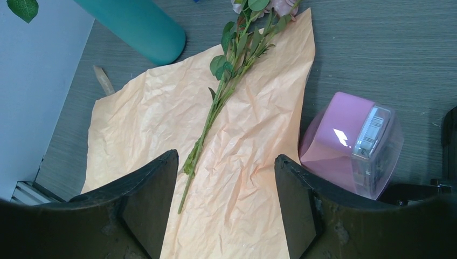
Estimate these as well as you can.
> How far are you from the teal vase? Measure from the fingertips. Tell me briefly.
It measures 36.1 centimeters.
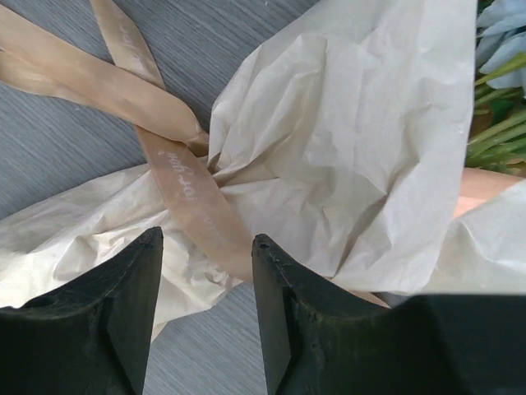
> How far are you from the tan ribbon seen at (37, 63)? Measure from the fingertips. Tell me briefly.
It measures 18.0 centimeters.
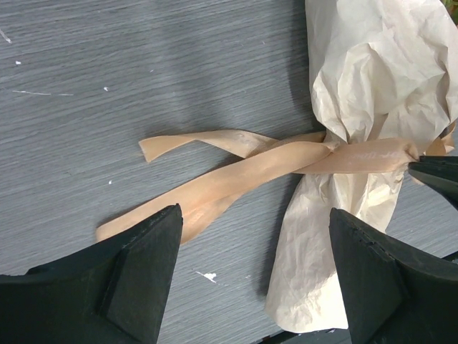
> How far are you from the paper seen at (395, 82)? Measure from the fingertips. Tell me briefly.
It measures 14.7 centimeters.
